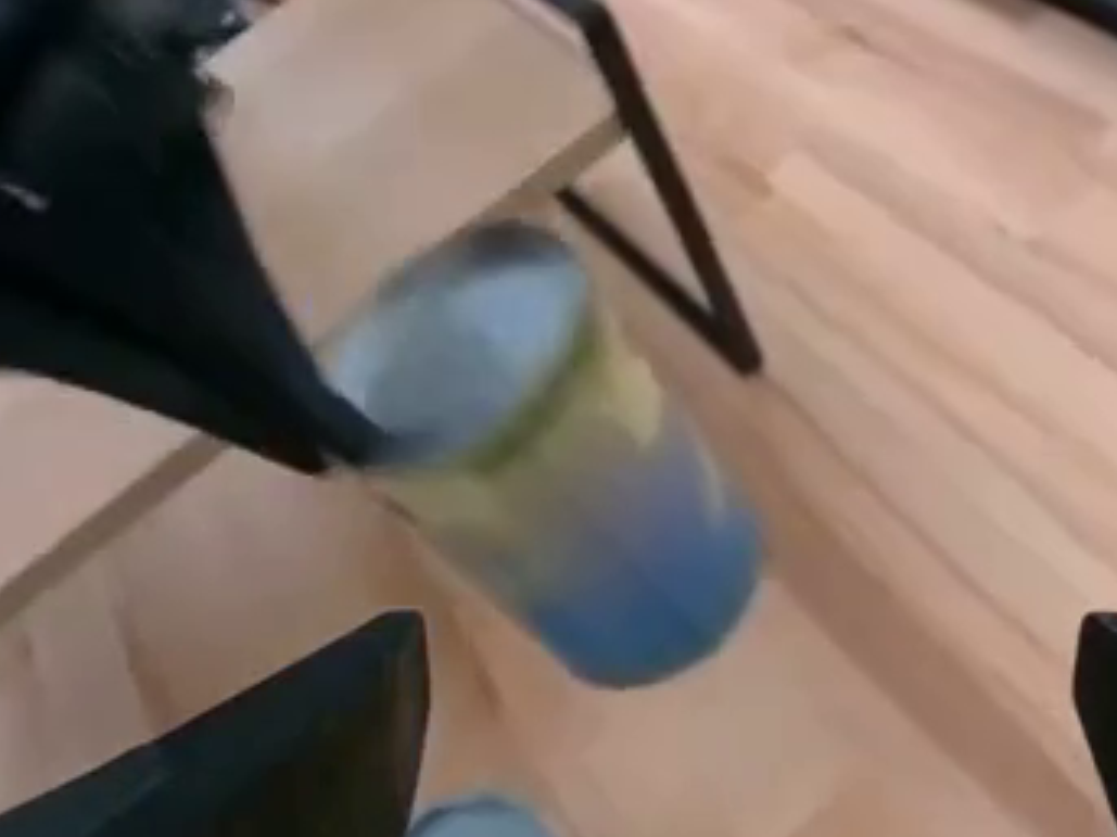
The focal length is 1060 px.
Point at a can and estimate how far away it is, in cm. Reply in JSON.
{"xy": [555, 470], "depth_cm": 21.5}
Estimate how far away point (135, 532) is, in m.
0.527
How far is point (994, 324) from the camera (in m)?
0.419
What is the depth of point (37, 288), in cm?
19.3
